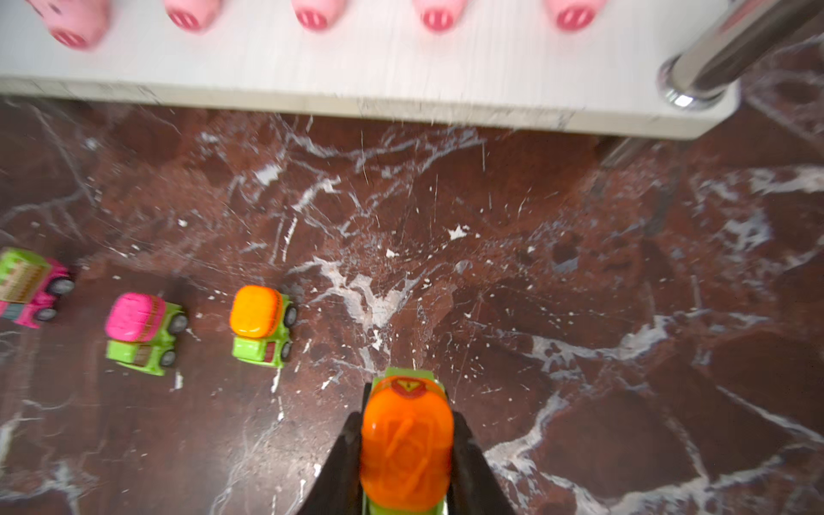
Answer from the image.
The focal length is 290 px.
gripper opening for the orange-topped green car located at (264, 312) (mm) = 37
the orange-topped green car located at (264, 312) depth from viewpoint (mm) = 178
